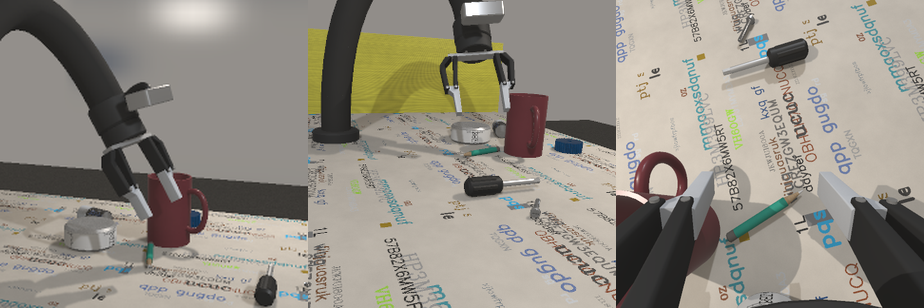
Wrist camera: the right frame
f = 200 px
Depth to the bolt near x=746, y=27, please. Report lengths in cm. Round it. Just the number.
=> 27
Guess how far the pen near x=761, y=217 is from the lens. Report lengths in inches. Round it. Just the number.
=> 8
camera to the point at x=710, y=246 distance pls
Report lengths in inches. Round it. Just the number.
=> 7
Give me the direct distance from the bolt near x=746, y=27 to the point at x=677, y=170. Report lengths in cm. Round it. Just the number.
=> 21
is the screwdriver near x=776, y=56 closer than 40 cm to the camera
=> yes
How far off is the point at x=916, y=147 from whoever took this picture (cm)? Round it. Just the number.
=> 23
